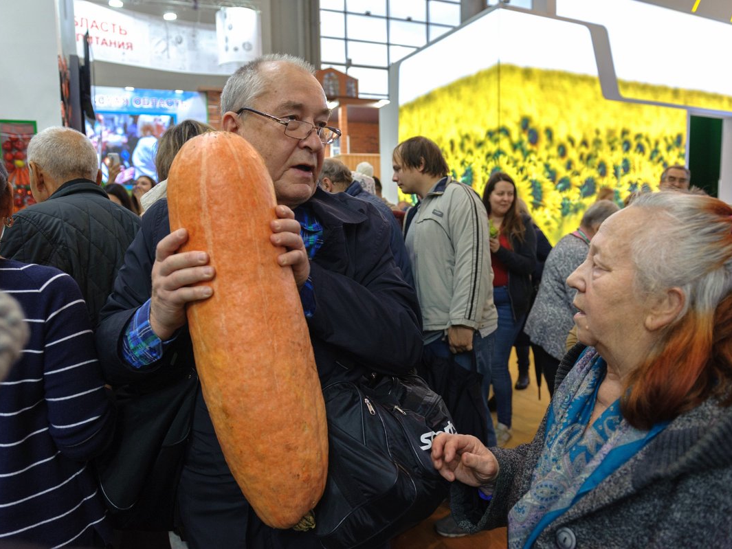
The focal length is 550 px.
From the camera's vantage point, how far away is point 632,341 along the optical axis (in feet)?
3.52

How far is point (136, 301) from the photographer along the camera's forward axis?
1.23 meters

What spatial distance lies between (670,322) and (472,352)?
2.08 metres

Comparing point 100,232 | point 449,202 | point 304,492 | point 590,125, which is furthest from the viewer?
point 590,125

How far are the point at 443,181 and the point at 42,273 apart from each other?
90.7 inches

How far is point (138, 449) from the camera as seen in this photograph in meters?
1.22

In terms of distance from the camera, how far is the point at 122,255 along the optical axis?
2142 millimetres

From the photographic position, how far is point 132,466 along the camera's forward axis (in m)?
1.23

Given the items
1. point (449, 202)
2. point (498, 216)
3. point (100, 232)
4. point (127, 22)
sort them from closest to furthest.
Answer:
point (100, 232)
point (449, 202)
point (498, 216)
point (127, 22)

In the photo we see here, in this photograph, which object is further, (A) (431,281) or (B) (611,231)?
(A) (431,281)

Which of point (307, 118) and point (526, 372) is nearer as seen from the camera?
point (307, 118)

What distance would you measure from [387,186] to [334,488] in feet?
30.2

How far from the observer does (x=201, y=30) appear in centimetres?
1005

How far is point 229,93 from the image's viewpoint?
1.34 m

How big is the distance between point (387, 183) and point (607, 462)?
9.24 metres

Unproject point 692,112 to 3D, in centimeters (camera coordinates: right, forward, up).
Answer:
(524, 884, 260)

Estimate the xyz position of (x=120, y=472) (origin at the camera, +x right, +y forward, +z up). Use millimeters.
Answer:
(-555, 1246, -448)

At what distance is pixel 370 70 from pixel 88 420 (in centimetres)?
1776

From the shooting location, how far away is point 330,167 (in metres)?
3.53

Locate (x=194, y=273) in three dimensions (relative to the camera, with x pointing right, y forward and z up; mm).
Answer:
(-279, 897, 2)

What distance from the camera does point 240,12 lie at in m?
8.99

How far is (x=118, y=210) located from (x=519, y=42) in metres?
6.52
